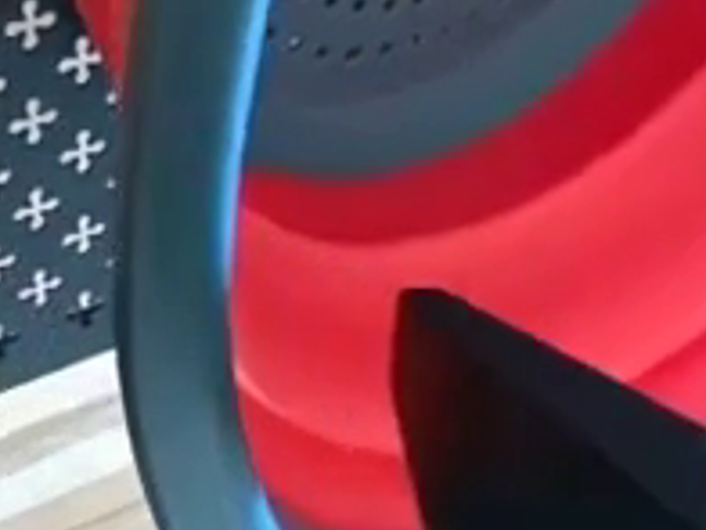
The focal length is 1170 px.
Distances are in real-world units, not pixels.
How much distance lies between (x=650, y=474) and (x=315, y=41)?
0.128 metres

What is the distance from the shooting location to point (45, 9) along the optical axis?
0.507ft

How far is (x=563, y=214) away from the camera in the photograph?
0.657ft

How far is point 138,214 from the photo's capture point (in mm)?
85

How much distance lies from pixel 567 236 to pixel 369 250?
0.116ft

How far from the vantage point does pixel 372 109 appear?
0.206m

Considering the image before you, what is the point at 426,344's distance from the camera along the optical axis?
0.336 feet

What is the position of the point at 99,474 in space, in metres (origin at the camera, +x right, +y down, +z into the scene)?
(-0.101, 0.083, 0.466)

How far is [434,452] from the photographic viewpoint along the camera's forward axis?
0.102m

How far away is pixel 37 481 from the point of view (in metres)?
0.445

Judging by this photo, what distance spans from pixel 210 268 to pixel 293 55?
0.109 m

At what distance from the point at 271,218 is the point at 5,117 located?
42 millimetres

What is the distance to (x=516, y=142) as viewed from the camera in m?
0.210

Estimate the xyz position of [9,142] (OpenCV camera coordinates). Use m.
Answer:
(-0.050, -0.017, 0.164)

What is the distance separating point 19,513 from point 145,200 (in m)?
0.396

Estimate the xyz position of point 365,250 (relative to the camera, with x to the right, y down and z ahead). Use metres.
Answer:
(0.001, -0.002, 0.182)

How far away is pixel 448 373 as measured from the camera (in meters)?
0.098
